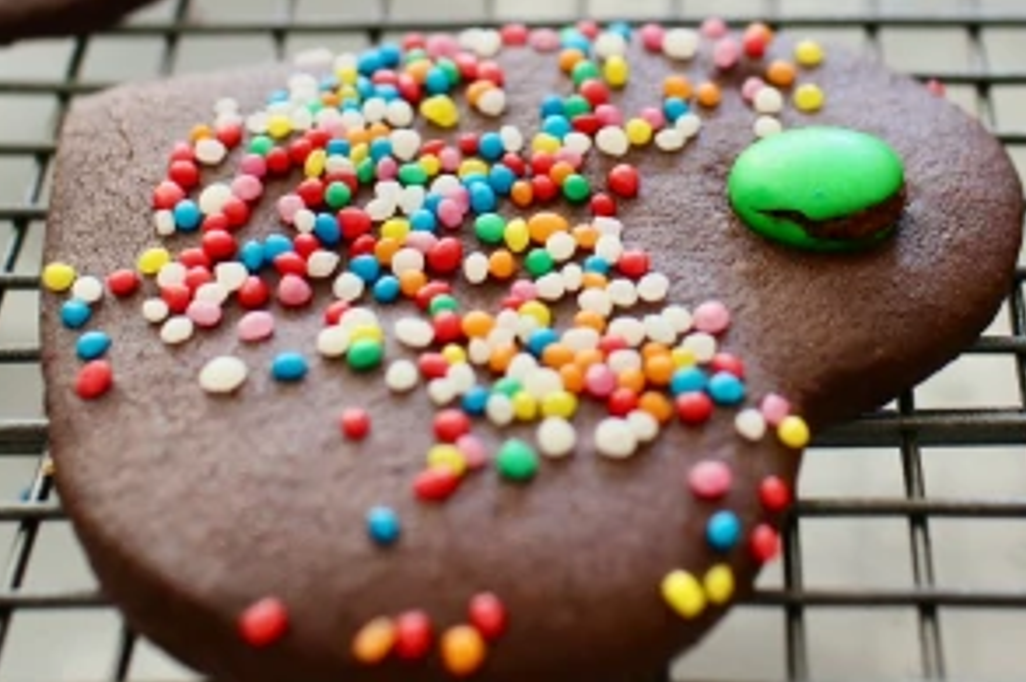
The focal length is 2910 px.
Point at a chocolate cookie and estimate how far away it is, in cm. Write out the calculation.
Pixel: (484, 347)
Edges: (57, 466), (1017, 194)
Apparent size = √((1017 − 57)² + (466 − 194)²) = 998 px
True size ≈ 7.5 cm
Depth = focal length × true size ÷ apparent size = 2910 × 7.5 ÷ 998 = 21.9 cm
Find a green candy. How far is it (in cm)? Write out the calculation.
Pixel: (821, 187)
Edges: (726, 183), (905, 190)
Apparent size = √((905 − 726)² + (190 − 183)²) = 179 px
True size ≈ 1.4 cm
Depth = focal length × true size ÷ apparent size = 2910 × 1.4 ÷ 179 = 22.8 cm
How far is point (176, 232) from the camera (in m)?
0.228
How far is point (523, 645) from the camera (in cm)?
19.8
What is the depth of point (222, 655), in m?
0.200
